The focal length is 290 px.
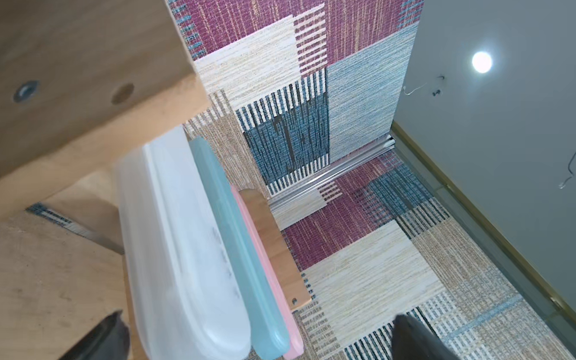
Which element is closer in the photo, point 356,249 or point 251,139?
point 251,139

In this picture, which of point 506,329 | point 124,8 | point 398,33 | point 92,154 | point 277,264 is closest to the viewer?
point 92,154

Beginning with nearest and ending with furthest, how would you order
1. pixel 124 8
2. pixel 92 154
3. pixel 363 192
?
pixel 92 154, pixel 124 8, pixel 363 192

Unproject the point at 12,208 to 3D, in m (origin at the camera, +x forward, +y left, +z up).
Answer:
(0.086, 0.088, -0.009)

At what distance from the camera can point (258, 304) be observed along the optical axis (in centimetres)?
22.2

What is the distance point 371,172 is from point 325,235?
0.824 ft

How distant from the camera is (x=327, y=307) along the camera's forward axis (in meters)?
0.824

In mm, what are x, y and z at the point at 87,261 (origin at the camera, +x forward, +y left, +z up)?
(394, 286, -108)

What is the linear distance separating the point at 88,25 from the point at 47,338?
32.7 centimetres

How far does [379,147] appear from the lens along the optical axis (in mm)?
990

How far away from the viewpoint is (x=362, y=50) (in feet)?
2.056

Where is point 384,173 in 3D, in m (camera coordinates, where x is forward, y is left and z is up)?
(0.976, -0.308, 0.022)

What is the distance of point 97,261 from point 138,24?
0.426 metres

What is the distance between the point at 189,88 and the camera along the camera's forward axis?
8.6 centimetres

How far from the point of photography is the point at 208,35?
0.450 meters

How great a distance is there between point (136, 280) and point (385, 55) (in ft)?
2.297

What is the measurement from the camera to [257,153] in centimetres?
73.7

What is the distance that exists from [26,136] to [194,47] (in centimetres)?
42.3

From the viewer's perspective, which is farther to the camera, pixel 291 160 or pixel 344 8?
pixel 291 160

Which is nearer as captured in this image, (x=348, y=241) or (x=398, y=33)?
(x=398, y=33)

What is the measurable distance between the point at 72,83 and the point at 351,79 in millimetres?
658

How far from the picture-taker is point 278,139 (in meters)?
0.732

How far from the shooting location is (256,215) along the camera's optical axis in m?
0.480
